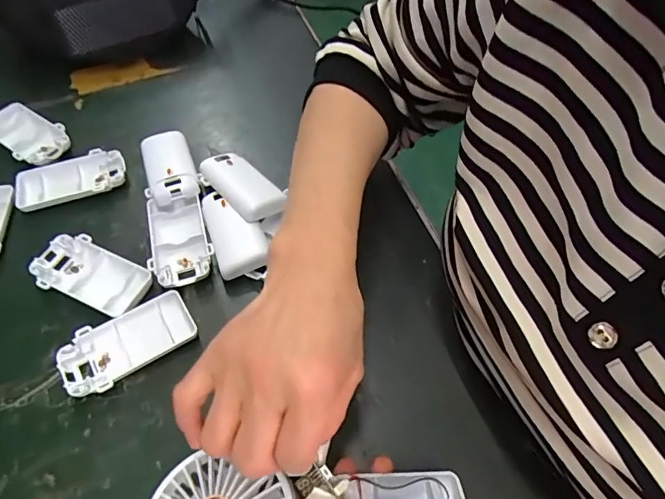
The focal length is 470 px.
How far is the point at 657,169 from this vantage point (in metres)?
0.19

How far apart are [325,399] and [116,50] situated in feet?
1.59

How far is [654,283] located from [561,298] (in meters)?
0.04

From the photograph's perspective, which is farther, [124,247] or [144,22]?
[144,22]

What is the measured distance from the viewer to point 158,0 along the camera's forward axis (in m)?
0.53

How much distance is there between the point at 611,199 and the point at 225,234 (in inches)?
10.94

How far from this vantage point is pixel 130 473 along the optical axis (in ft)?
1.00

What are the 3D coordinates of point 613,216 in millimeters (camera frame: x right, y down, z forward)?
(125, -15, 208)

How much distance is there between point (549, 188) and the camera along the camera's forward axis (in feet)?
0.76

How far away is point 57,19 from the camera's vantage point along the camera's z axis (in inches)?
19.71

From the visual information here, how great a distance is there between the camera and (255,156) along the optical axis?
47.0cm

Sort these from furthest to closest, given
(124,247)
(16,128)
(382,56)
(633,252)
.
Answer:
(16,128) > (124,247) > (382,56) > (633,252)

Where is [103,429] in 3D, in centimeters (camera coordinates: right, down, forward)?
(-15.9, 12.5, 32.3)

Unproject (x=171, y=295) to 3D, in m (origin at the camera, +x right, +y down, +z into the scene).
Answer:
(-0.126, 0.036, 0.365)

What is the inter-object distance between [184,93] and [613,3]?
44.7 cm

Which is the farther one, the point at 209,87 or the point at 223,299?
the point at 209,87

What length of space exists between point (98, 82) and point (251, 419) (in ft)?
1.52

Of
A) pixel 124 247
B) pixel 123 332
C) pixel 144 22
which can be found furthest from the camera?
pixel 144 22

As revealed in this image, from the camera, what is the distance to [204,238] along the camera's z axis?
39.8 cm

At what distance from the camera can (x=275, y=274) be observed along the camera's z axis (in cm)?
25.4

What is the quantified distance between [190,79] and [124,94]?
0.248 ft

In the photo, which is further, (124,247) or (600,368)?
(124,247)

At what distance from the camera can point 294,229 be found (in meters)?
0.27
